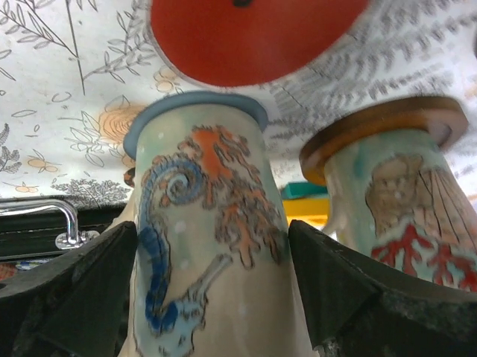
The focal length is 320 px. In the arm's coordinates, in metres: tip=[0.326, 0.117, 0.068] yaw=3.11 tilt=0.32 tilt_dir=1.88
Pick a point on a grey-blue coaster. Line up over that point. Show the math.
Grey-blue coaster: at (200, 97)
Going straight down, the gripper lands at: (199, 107)
Error right in the picture ≈ 0.002 m
Error up in the picture ≈ 0.011 m
Picture right, in the arm's axes = (cos(yaw), sin(yaw)) = (cos(3.11), sin(3.11)) = (-1.000, 0.032)
Picture up, in the arm's axes = (-sin(yaw), cos(yaw)) = (-0.032, -1.000)
Move = error right * picture right + error up * picture up = 0.002 * (-1.000, 0.032) + 0.011 * (-0.032, -1.000) = (-0.002, -0.011) m
Target = tip + move = (0.326, 0.117) + (-0.002, -0.011) = (0.324, 0.106) m
Length of the move = sqrt((-0.002)^2 + (-0.011)^2) = 0.011 m
Lined up to begin with (within 0.02 m)? 0.011 < 0.02, so yes
